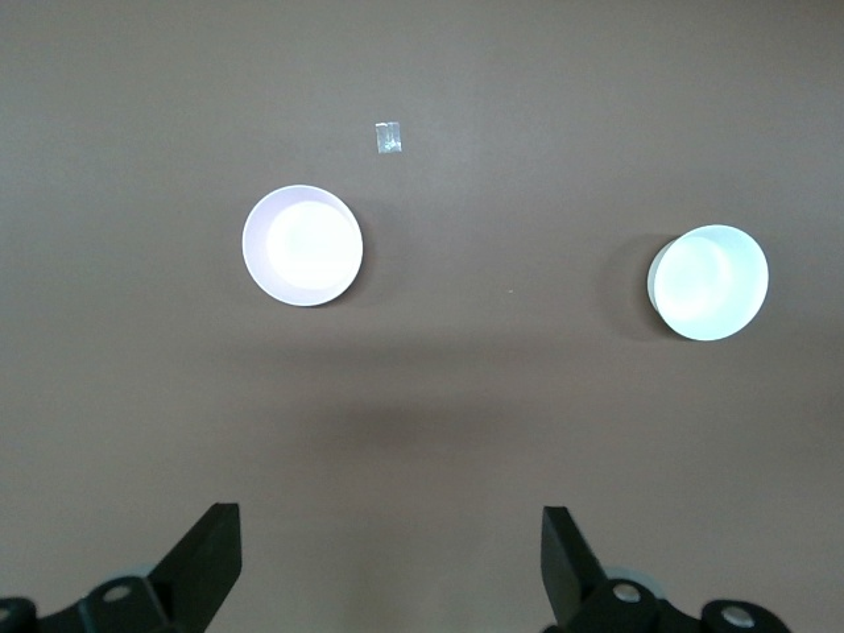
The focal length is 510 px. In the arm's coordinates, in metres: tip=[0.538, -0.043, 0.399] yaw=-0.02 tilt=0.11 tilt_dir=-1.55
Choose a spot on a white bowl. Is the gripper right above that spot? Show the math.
White bowl: pixel (303, 240)
Going straight down, the gripper lands at: (414, 306)
Offset right in the image ~ -0.114 m
Offset up in the image ~ 0.072 m
Image right, in the arm's axes = (cos(yaw), sin(yaw)) = (cos(-0.02), sin(-0.02)) = (1.000, -0.020)
Image up, in the arm's axes = (-sin(yaw), cos(yaw)) = (0.020, 1.000)
Move = offset right * image right + offset up * image up = -0.114 * (1.000, -0.020) + 0.072 * (0.020, 1.000) = (-0.113, 0.074) m
Target = tip + move = (0.538, -0.043) + (-0.113, 0.074) = (0.425, 0.031) m
Distance to move = sqrt((-0.113)**2 + 0.074**2) = 0.135 m
Lined up (within 0.02 m)? 0.135 >= 0.02, so no
